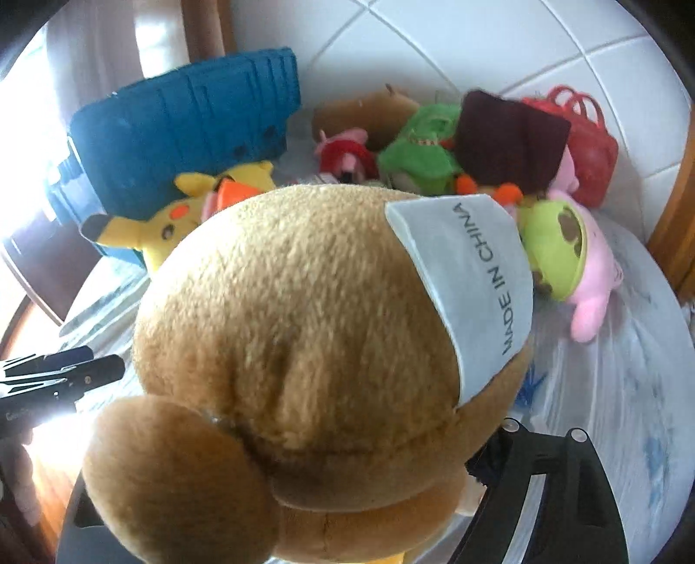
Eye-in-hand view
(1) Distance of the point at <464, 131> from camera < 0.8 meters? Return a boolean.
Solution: true
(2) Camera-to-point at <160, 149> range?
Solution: 0.268 meters
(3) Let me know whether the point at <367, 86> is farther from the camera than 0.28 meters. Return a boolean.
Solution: true
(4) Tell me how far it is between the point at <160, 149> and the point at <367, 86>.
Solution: 0.612 meters
